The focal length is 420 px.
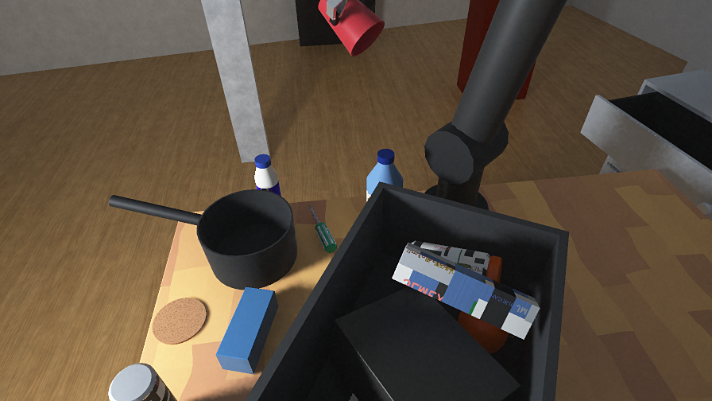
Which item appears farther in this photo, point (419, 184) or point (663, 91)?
point (419, 184)

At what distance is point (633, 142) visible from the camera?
1095 mm

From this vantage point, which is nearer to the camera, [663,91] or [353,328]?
[353,328]

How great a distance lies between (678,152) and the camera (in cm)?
98.3

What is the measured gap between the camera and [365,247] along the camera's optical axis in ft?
2.258

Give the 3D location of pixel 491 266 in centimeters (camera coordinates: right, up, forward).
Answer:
(18.6, -9.1, 57.1)

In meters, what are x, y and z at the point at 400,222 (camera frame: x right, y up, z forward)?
(0.079, -0.038, 0.728)

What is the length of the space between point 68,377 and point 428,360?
1337 millimetres

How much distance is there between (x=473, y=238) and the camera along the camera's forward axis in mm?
682

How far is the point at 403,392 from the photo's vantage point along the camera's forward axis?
0.477 meters

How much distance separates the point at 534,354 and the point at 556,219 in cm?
40.6

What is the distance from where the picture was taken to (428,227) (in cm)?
70.7

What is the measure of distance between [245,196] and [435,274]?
43.1cm

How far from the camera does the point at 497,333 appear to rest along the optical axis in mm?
602

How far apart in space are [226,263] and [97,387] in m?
0.964

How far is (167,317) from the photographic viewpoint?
70.7 centimetres

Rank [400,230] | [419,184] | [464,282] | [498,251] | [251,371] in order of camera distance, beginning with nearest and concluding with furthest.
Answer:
[464,282]
[251,371]
[498,251]
[400,230]
[419,184]
